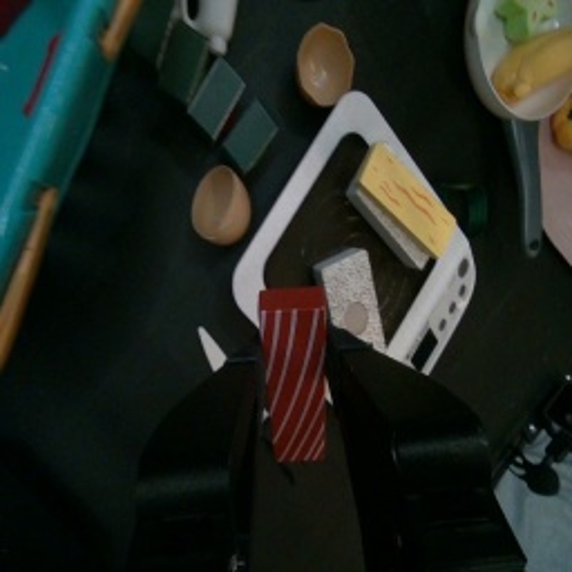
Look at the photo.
The distance from the pale rice block at (351, 298) to the yellow block at (405, 202) is 63 millimetres.
The picture puts the pale rice block at (351, 298) at a depth of 251 millimetres.
The distance from the camera to the yellow block at (405, 202) comes out to 246 millimetres.
The picture puts pixel (318, 30) at a depth of 241 millimetres.
In this image, the depth of pixel (56, 407) is roughly 262 millimetres.
From the lens, the white compartment tray at (325, 179) is about 261 millimetres away.
Pixel (398, 155) is at a depth of 279 millimetres.
